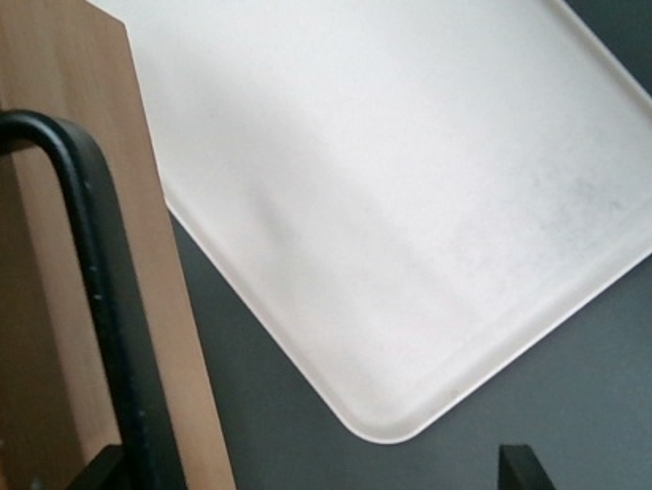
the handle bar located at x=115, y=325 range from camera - 14 cm.
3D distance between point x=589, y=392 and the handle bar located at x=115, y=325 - 33 cm.
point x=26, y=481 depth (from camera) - 14 cm.
